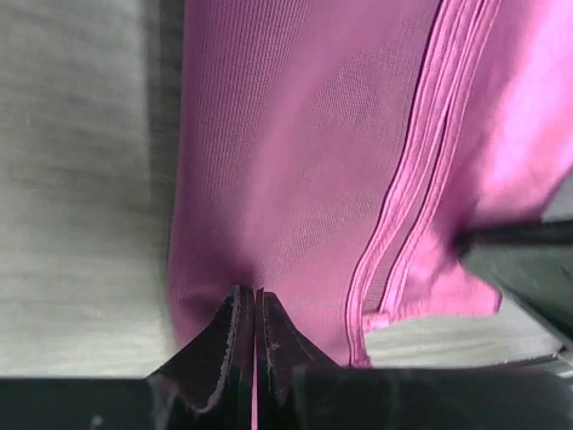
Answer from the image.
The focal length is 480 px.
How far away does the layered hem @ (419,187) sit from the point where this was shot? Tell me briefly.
The camera is 6.4in from the layered hem @ (419,187).
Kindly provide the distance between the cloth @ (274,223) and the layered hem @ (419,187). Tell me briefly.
Best guess: 2.2in.
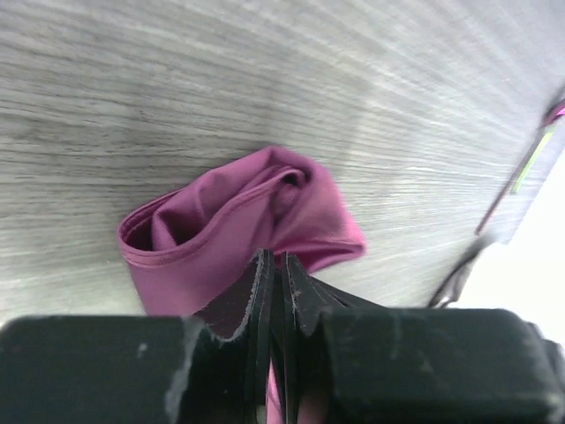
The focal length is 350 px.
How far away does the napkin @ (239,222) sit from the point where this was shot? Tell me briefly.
The camera is 5.8in from the napkin @ (239,222).
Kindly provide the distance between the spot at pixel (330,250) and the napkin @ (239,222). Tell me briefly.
Best guess: 1.9in.
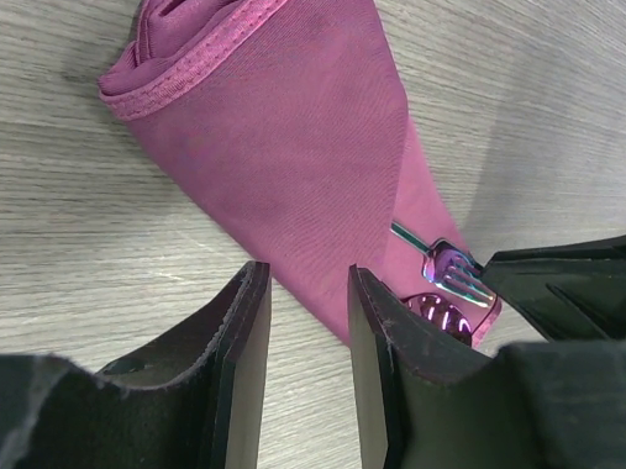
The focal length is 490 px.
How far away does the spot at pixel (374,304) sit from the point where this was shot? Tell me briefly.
The camera is 4.3in from the spot at pixel (374,304).
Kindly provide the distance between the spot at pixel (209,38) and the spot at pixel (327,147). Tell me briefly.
Best guess: 2.3in.
